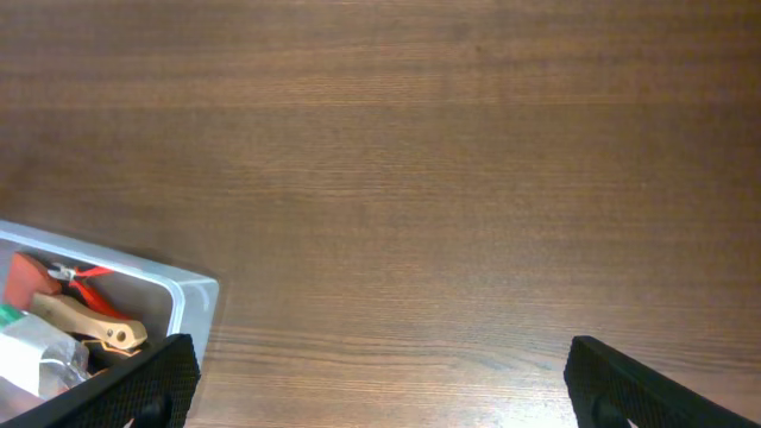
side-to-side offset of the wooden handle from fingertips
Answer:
32.4 centimetres to the left, roughly.
